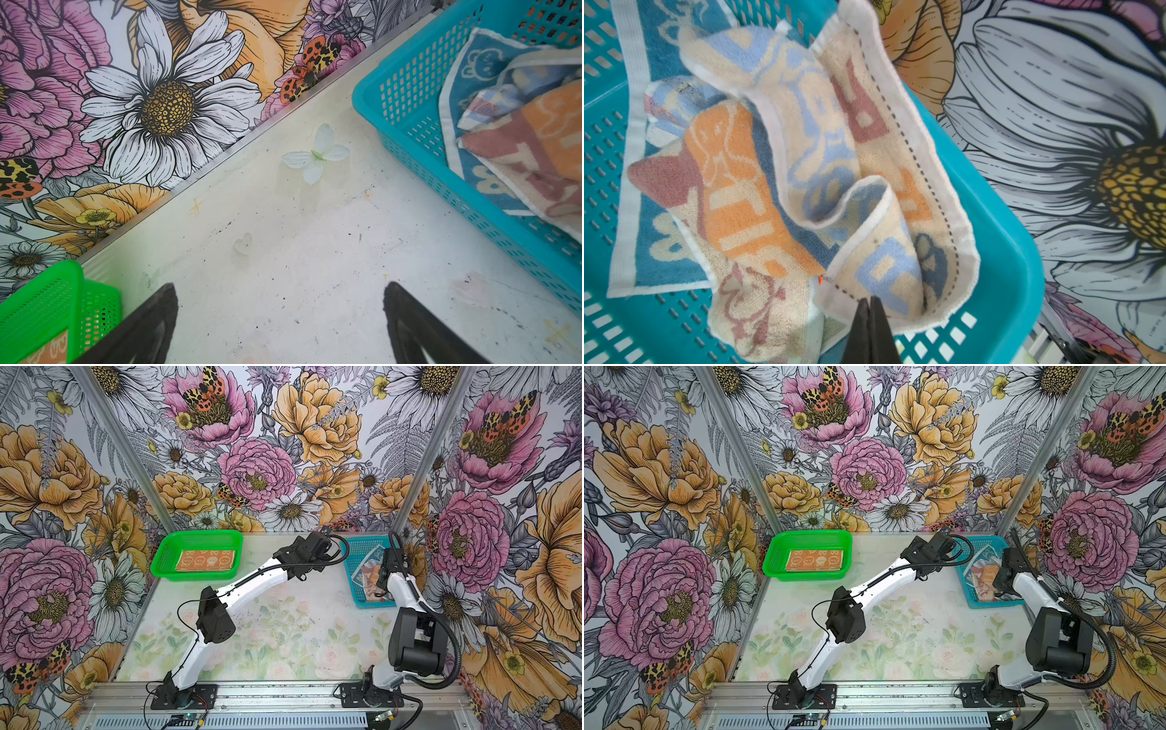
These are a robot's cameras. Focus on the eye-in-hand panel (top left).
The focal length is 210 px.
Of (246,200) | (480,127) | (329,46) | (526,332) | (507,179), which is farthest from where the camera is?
(329,46)

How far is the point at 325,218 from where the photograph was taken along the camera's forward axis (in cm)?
32.4

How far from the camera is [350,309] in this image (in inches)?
10.68

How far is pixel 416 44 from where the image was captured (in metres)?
0.268

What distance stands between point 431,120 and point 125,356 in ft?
1.328

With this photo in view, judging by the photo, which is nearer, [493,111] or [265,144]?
[493,111]

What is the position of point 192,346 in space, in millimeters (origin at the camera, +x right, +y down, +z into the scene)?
(-146, 225, 310)

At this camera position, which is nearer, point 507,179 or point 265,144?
point 507,179

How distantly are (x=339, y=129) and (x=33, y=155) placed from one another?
484 mm

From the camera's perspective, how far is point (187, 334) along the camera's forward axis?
32.0cm

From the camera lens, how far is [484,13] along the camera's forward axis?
28.4 cm

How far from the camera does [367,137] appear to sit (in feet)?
1.163

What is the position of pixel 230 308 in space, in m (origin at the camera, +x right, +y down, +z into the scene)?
(-0.091, 0.176, 0.315)

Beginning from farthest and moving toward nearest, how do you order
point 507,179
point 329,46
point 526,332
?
point 329,46, point 507,179, point 526,332

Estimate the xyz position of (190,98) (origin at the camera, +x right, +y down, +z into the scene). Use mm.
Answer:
(-175, -135, 352)

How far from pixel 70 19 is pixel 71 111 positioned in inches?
4.64

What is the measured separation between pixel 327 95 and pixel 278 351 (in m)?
0.398

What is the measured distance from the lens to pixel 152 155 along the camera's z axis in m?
0.393

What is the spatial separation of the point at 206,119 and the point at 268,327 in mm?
341

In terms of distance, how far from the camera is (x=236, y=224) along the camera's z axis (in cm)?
36.7

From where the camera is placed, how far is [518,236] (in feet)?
0.550

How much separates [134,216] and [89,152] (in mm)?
191

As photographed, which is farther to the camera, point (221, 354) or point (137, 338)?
point (221, 354)
